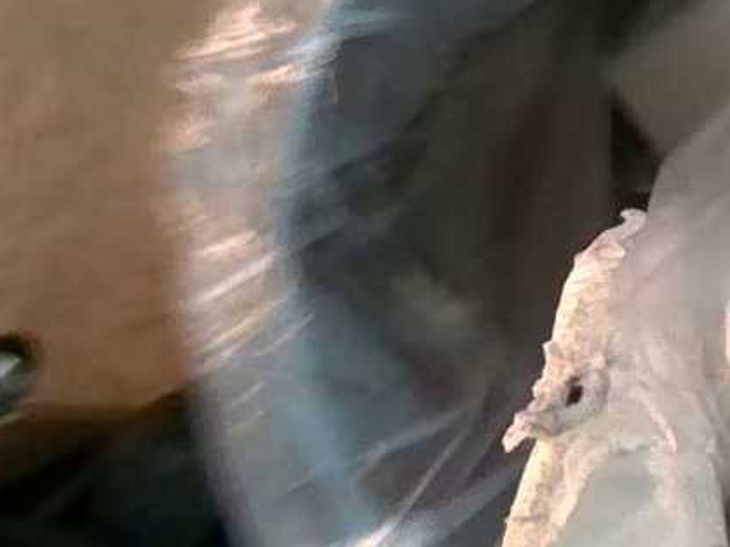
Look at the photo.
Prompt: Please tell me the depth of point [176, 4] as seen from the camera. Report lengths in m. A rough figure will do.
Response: Approx. 0.53 m.

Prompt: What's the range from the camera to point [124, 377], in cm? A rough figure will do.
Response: Approx. 67 cm.

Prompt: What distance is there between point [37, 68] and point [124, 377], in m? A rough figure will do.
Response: Approx. 0.18 m.

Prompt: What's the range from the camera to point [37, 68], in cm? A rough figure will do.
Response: Approx. 58 cm.

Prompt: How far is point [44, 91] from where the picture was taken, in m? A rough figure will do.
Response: Approx. 0.59 m.

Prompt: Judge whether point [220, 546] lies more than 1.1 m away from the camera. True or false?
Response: False.

